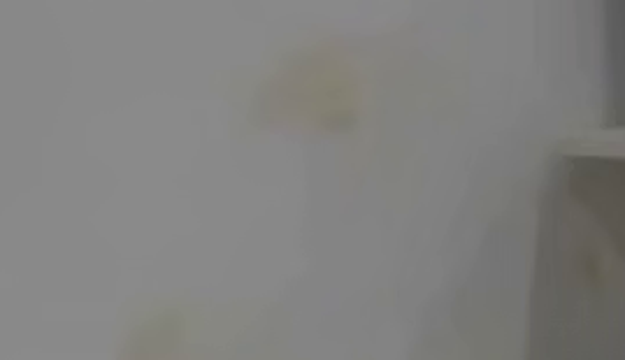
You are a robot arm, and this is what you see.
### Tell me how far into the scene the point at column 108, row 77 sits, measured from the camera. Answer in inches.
About 23.4 in.

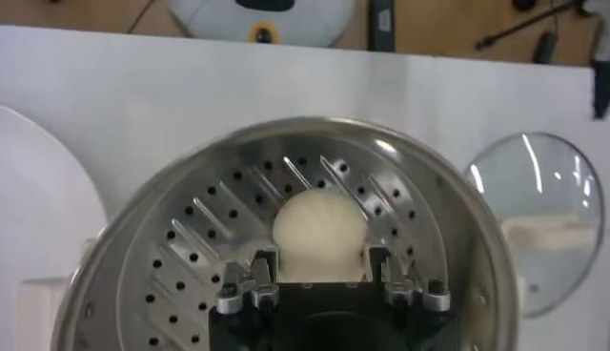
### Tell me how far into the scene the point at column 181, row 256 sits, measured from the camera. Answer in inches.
About 9.7 in.

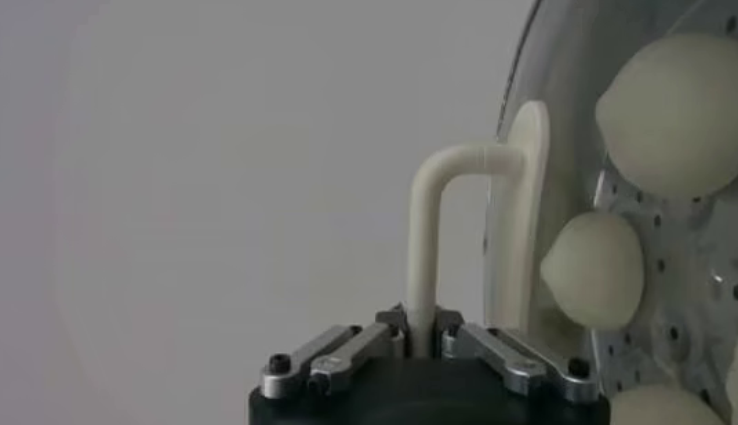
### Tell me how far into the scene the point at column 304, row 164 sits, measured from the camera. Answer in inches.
About 21.0 in.

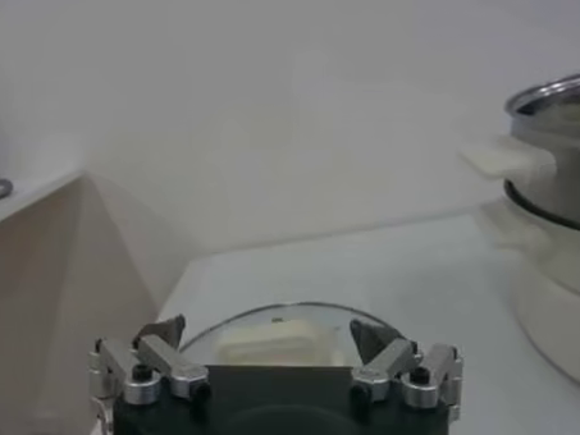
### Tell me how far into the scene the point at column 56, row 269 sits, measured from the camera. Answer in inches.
About 31.9 in.

